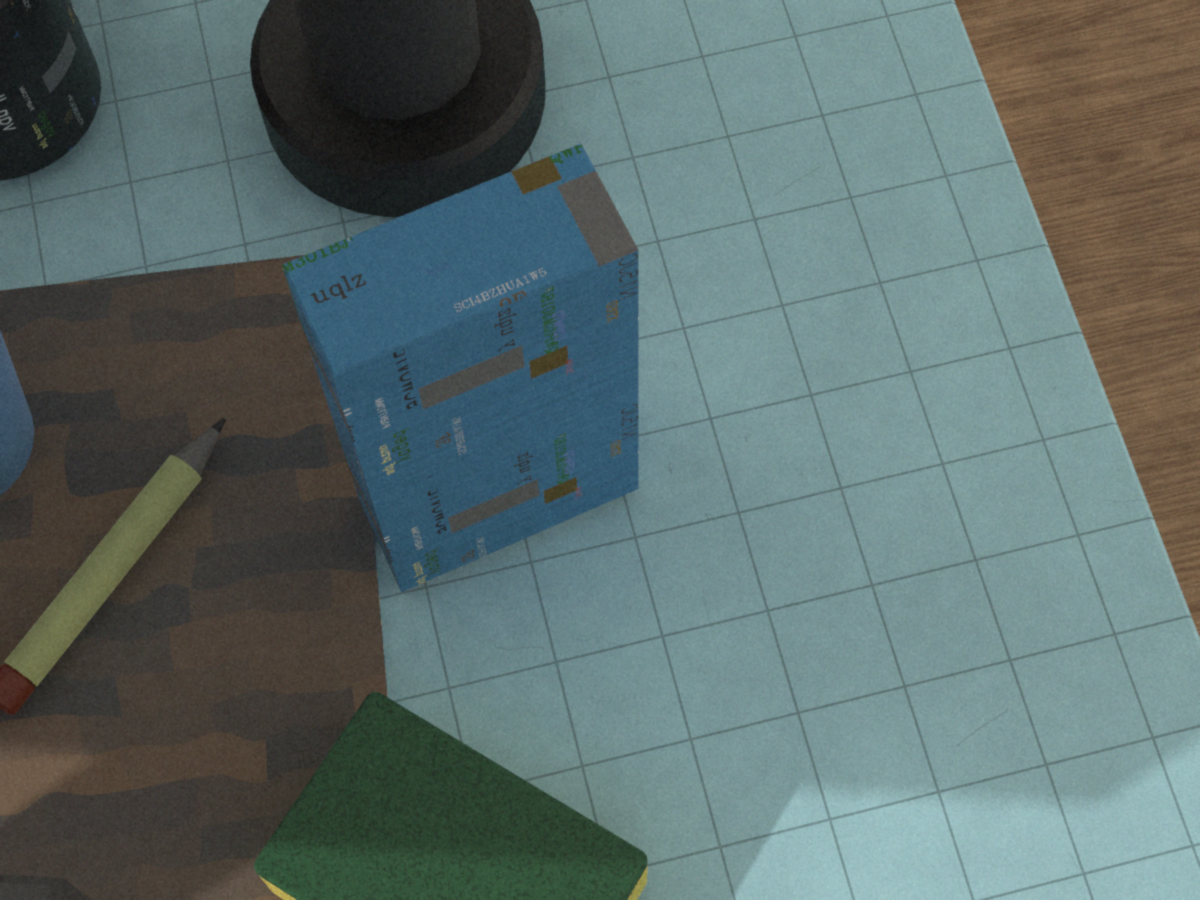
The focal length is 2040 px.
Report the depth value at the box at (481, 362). Its depth is about 57.4 centimeters.
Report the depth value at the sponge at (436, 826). Its depth is about 63.5 centimeters.
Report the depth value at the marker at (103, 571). Its depth is about 69.2 centimeters.
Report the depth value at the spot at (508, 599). Its depth is about 70.1 centimeters.
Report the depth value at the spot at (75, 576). Its depth is about 69.2 centimeters.
